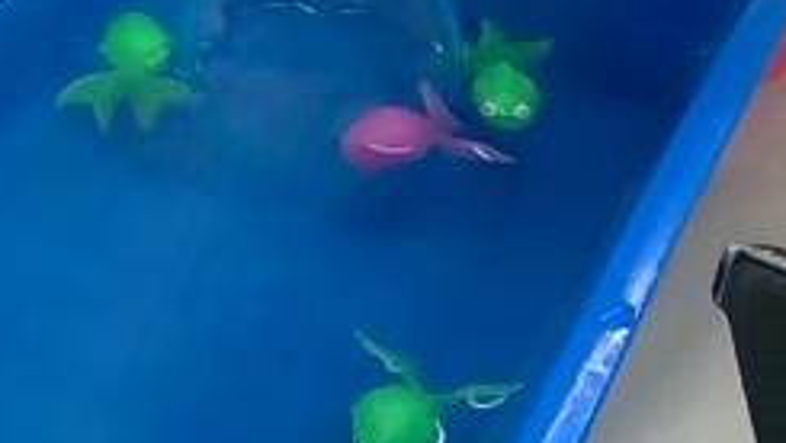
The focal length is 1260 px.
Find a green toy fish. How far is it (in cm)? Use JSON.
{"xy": [498, 62], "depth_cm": 34.4}
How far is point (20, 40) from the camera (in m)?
0.329
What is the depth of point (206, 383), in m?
0.267
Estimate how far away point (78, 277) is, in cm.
28.6
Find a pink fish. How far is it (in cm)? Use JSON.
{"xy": [393, 133], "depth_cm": 32.2}
